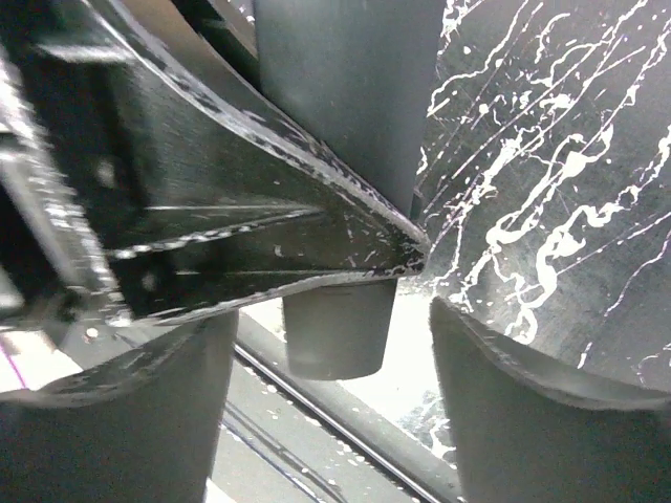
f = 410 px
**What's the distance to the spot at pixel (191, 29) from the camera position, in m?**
Approx. 0.074 m

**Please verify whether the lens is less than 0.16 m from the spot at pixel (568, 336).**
No

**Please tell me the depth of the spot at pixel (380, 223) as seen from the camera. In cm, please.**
Approx. 10.1 cm

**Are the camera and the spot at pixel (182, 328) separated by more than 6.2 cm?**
Yes

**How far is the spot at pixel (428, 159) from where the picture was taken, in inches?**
Approx. 13.2 in

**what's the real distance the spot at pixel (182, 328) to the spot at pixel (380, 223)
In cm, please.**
Approx. 6.0 cm

